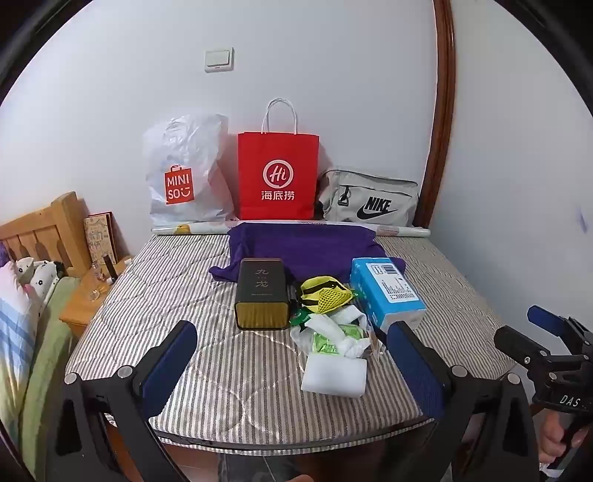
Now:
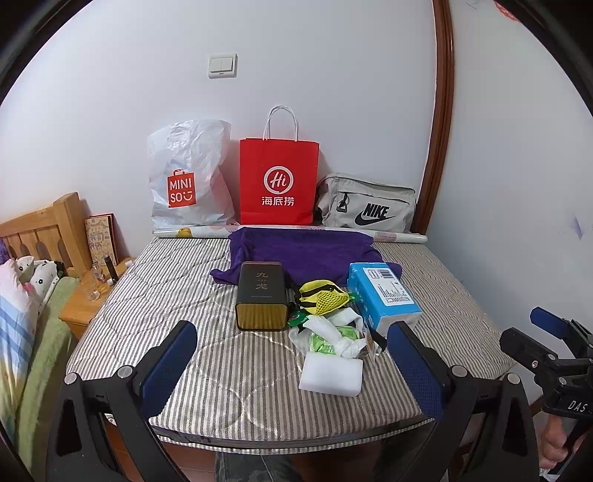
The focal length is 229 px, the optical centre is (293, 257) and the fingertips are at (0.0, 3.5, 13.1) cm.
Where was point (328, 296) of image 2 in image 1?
[331, 293]
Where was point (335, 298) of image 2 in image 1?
[338, 295]
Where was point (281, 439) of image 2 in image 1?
[283, 442]
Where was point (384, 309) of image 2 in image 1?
[388, 306]
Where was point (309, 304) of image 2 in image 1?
[311, 302]
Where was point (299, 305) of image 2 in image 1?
[300, 303]
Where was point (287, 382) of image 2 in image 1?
[288, 383]
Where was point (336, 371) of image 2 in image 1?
[339, 372]
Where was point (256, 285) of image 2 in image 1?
[256, 282]
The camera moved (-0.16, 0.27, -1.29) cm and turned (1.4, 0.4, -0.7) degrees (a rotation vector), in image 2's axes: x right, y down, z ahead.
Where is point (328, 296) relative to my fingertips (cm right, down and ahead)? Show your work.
Same point in image 1: (331, 293)
Lens distortion: small
Corrected for the turn = (331, 293) rotated by (-1.4, -0.4, 0.7) degrees = (329, 299)
Shift in y = 299 - 296 = 3 px, too small to triangulate
Depth ≈ 33.1 cm
Right of the camera ≈ 5.2 cm
Down from the camera ≈ 5.7 cm
Offset = (right, down, depth) - fingertips = (5.2, 5.7, 33.1) - (0.0, 3.5, 13.1) = (5.2, 2.2, 20.0) cm
Between the fingers? no
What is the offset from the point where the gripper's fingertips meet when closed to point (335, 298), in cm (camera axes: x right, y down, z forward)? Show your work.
Same point in image 1: (338, 295)
Lens distortion: small
Corrected for the turn = (338, 295) rotated by (-1.4, -0.4, 0.7) degrees = (336, 301)
Shift in y = 301 - 298 = 3 px, too small to triangulate
Depth ≈ 32.7 cm
Right of the camera ≈ 6.2 cm
Down from the camera ≈ 6.0 cm
Offset = (right, down, depth) - fingertips = (6.2, 6.0, 32.7) - (0.0, 3.5, 13.1) = (6.2, 2.5, 19.6) cm
Between the fingers? no
